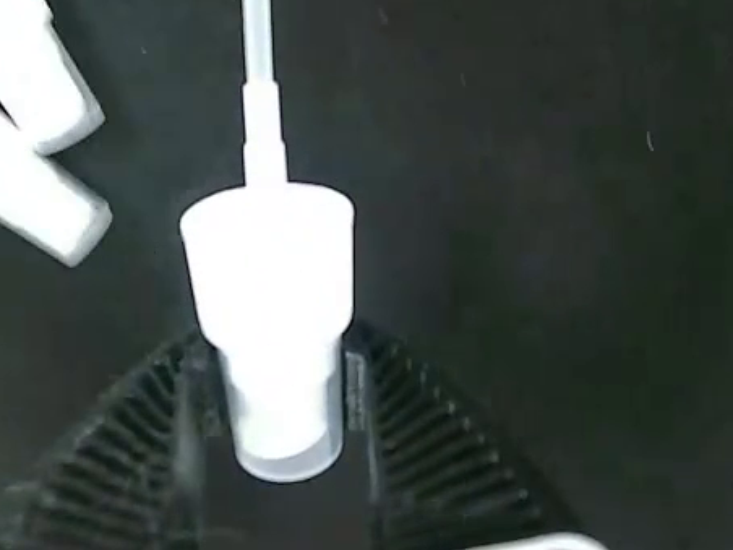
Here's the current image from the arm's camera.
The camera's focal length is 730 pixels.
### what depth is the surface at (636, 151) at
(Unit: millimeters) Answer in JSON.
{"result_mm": 184}

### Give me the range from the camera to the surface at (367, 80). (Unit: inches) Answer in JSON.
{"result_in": 6.7}

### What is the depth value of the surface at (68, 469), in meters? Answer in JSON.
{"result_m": 0.095}

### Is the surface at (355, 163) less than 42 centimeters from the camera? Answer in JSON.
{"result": true}

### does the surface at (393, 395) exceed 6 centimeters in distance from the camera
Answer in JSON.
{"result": true}

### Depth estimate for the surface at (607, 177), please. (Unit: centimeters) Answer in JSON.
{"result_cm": 18.7}

